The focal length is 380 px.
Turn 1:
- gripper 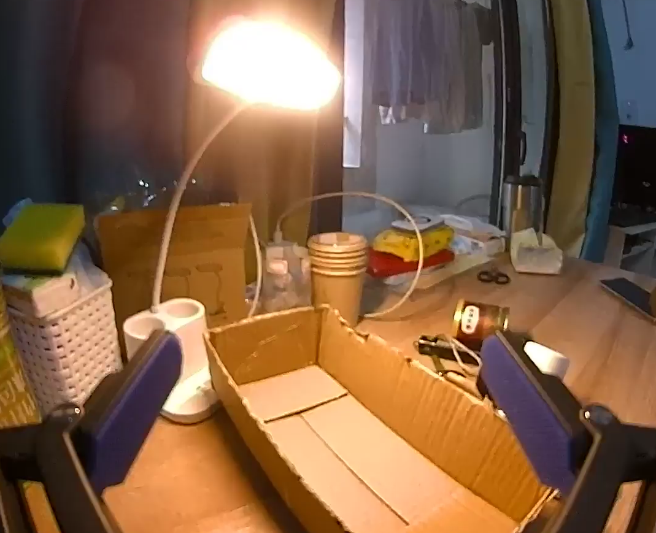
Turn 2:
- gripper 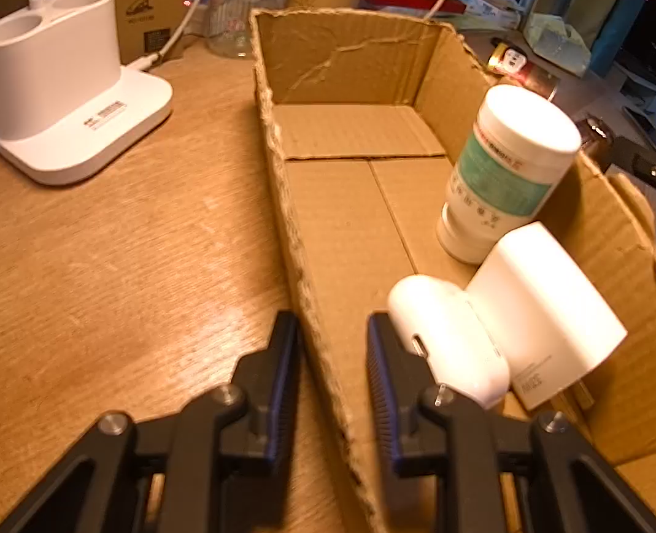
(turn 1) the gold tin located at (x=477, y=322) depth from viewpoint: 392 mm
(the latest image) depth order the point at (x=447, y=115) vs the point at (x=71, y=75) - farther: The point at (x=447, y=115)
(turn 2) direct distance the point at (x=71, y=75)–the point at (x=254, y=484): 214 mm
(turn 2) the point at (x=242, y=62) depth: 252 mm
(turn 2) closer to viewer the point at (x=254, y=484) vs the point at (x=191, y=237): The point at (x=254, y=484)
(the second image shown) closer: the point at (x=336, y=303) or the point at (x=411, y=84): The point at (x=336, y=303)
